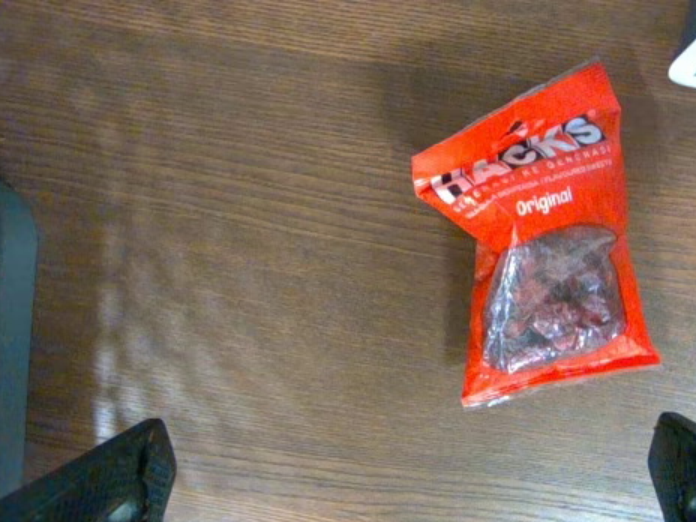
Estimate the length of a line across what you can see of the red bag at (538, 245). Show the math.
True size ≈ 14.7 cm
Edges: (507, 105), (568, 379)
Size in the image = √((568 - 507)² + (379 - 105)²) = 281 px
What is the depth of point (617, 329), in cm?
25.6
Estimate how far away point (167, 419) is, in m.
0.307
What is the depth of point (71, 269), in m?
0.299
